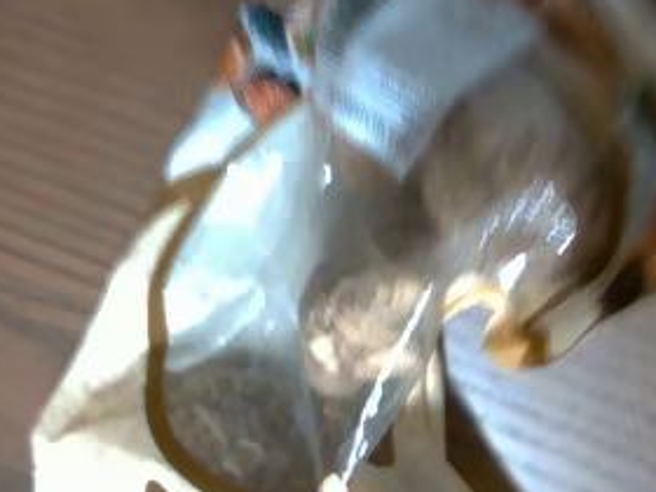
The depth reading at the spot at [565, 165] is 13.6 cm.
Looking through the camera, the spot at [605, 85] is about 14.2 cm away.
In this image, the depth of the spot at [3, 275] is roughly 21.8 cm.
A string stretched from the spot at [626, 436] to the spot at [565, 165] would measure 9.5 cm.
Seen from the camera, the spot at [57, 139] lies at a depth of 20.7 cm.
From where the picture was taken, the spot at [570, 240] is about 13.6 cm away.
